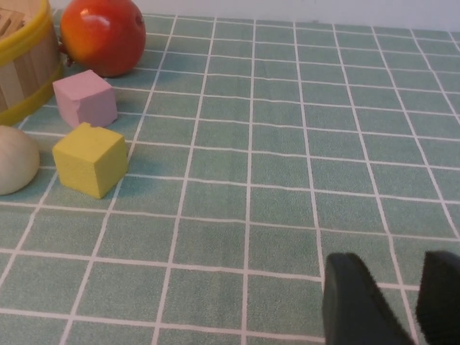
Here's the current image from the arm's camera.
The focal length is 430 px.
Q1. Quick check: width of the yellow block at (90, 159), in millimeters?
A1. It measures about 53 millimeters.

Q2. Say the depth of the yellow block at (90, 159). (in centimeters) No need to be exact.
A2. That's 29 centimeters.

